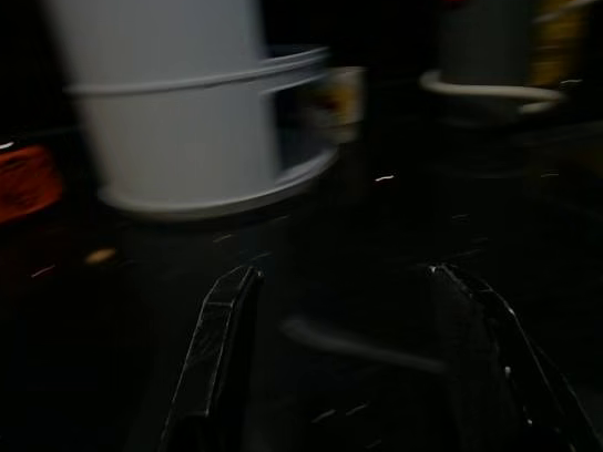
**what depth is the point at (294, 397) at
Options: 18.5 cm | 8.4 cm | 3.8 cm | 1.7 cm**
18.5 cm

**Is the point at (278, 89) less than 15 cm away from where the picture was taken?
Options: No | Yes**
No

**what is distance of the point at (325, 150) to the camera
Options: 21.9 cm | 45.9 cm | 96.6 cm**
45.9 cm

